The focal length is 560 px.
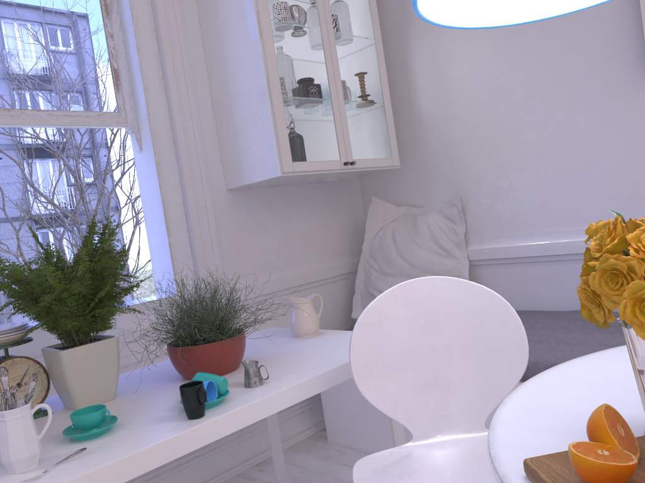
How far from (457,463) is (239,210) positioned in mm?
1638

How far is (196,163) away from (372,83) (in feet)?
3.15

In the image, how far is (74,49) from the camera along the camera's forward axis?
2283mm

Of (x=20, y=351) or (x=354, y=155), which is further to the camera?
(x=354, y=155)

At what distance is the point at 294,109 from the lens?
2.37 metres

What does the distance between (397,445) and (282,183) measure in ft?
4.65

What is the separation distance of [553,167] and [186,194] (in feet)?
5.29

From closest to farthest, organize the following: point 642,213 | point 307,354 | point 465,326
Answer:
point 465,326 → point 307,354 → point 642,213

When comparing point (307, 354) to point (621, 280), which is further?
point (307, 354)

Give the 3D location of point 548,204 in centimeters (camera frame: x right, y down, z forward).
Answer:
(101, -17, 249)

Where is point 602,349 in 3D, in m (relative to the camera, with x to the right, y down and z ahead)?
(0.90, 0.35, 1.79)

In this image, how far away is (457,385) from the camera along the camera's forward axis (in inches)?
56.2

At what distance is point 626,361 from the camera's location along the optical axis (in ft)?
3.95

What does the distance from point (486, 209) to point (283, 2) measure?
4.37 ft

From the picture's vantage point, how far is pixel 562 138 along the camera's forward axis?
2.41 metres

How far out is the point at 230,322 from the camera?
181cm

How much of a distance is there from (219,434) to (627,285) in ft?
2.99

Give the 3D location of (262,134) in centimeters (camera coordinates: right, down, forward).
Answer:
(-25, -45, 235)

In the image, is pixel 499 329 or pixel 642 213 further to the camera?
pixel 642 213

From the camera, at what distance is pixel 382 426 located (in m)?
2.36

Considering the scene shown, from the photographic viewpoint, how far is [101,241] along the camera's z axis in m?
1.52

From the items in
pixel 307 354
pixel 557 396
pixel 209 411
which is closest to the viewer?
pixel 557 396

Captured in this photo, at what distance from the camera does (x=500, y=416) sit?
3.31 ft
